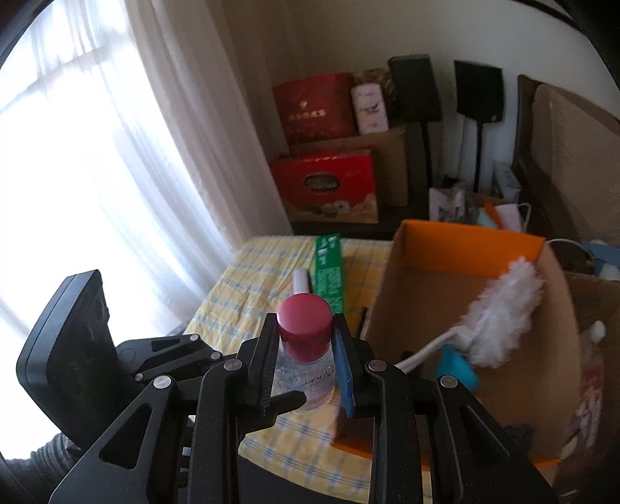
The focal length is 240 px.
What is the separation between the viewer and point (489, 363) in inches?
6.67

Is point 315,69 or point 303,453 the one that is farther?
point 315,69

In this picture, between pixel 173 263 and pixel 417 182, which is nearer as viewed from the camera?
pixel 173 263

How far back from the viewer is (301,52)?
2.262ft

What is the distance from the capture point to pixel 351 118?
61.6 cm

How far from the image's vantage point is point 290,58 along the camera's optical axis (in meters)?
0.657

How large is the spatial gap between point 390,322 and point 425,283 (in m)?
0.088

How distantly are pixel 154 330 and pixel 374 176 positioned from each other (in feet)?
2.498

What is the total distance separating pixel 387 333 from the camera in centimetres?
29.5

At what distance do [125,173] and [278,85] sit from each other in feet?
1.636

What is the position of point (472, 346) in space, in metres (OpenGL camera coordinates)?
(0.176, -0.093, -0.191)

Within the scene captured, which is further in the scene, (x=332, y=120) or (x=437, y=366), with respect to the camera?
(x=332, y=120)

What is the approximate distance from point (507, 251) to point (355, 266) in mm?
253

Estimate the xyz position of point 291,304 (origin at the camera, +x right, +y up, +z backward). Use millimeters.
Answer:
(-6, -22, -109)

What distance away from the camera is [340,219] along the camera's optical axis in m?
0.766

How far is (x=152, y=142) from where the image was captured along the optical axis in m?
0.367

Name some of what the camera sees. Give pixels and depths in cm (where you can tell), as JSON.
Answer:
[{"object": "orange box", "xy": [464, 240], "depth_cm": 28.0}, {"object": "clear bottle", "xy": [307, 384]}, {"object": "white duster", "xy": [503, 309], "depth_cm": 17.9}]

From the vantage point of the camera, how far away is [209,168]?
1.450 ft
